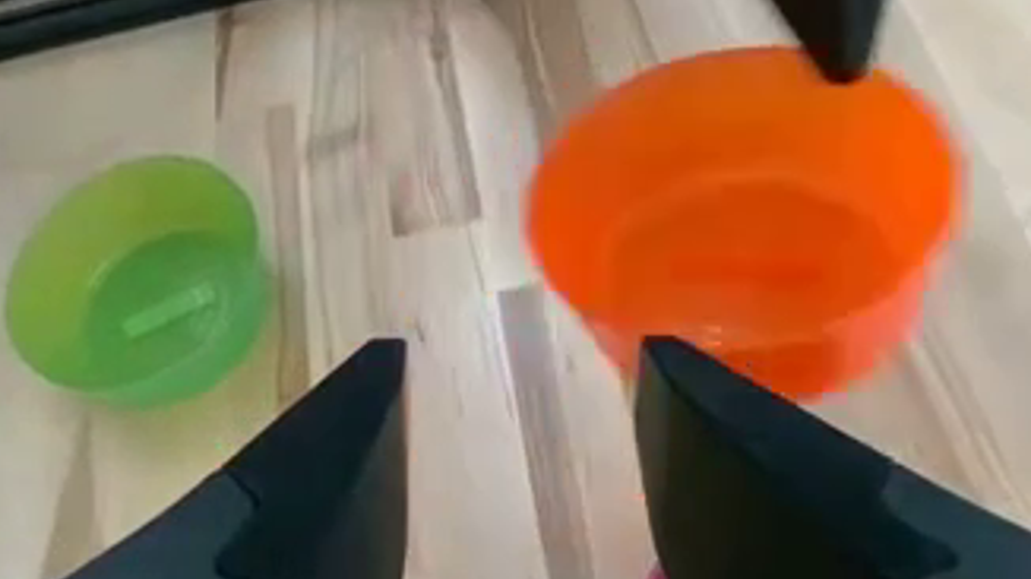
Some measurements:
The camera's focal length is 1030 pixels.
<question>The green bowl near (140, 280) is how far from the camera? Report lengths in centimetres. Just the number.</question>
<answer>49.6</answer>
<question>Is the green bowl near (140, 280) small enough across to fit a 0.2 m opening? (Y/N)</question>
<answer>Y</answer>
